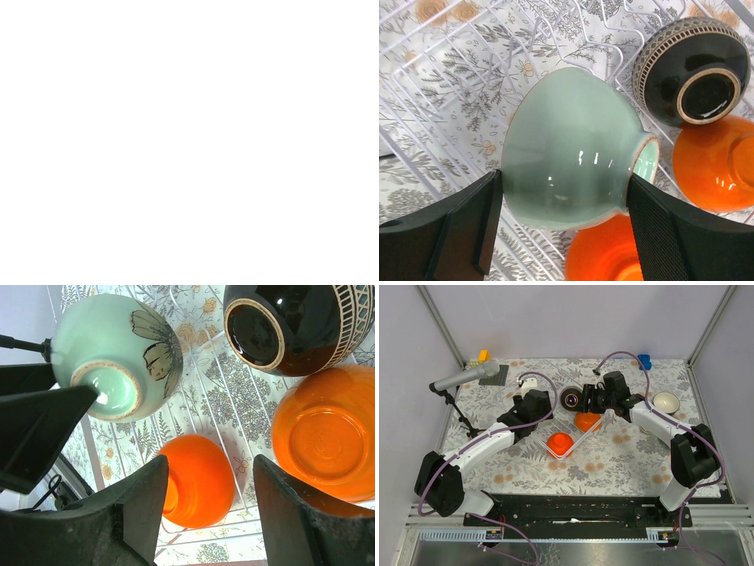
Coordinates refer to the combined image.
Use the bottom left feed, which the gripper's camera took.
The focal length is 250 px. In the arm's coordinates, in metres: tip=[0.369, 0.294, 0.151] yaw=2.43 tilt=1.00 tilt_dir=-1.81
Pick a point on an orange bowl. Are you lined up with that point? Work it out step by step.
Orange bowl: pixel (198, 481)
Where the gripper would land, going straight down: (292, 441)
Offset right in the picture ≈ -0.074 m
Offset up in the picture ≈ -0.039 m
Picture right, in the arm's axes = (cos(yaw), sin(yaw)) = (cos(2.43), sin(2.43)) = (-0.757, 0.653)
Picture up, in the arm's axes = (-sin(yaw), cos(yaw)) = (-0.653, -0.757)
Move = offset right × picture right + offset up × picture up = -0.074 × (-0.757, 0.653) + (-0.039) × (-0.653, -0.757) = (0.081, -0.019) m
Goal = tip + move = (0.369, 0.294) + (0.081, -0.019) = (0.450, 0.275) m
Length of the move = √(0.081² + (-0.019)²) = 0.083 m
Lined up (within 0.02 m)? 0.083 ≥ 0.02, so no
